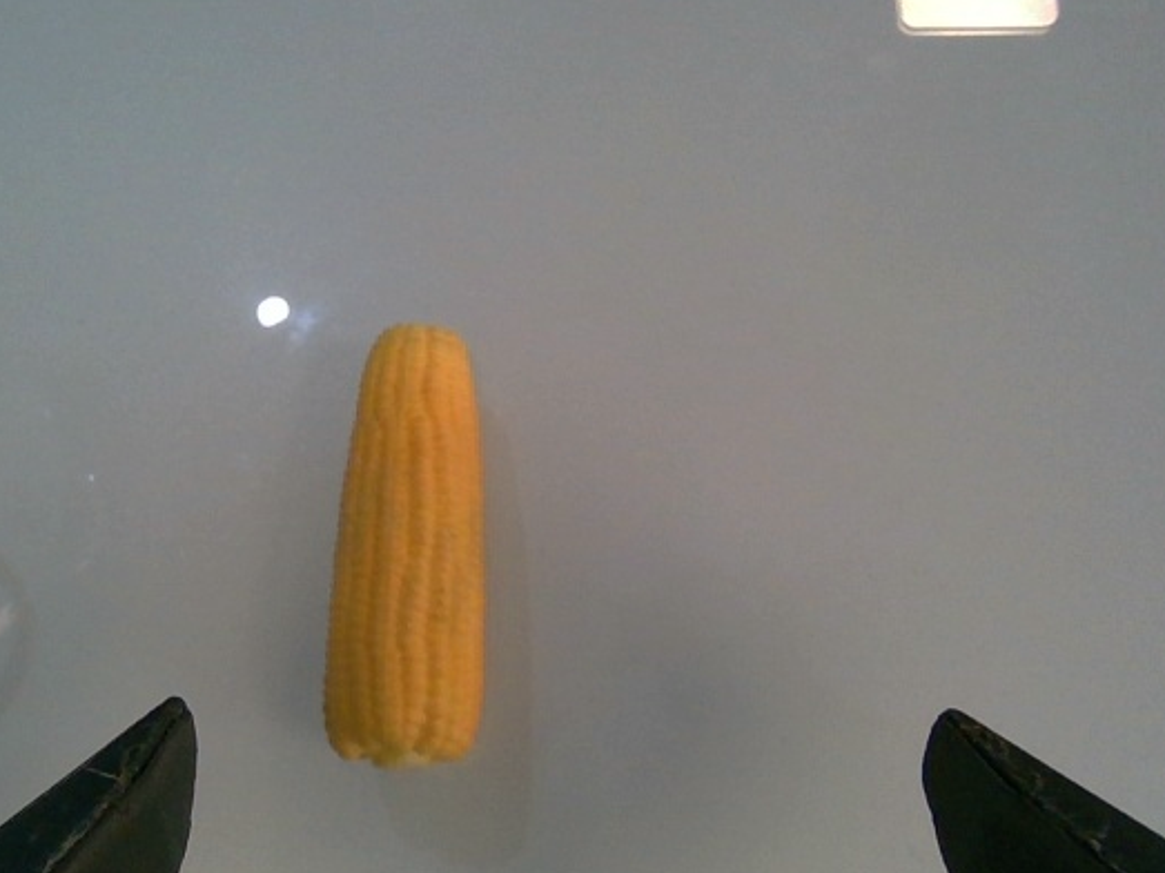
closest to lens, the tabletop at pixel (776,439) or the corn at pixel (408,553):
corn
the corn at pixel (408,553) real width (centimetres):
4.7
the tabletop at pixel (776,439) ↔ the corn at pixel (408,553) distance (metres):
0.157
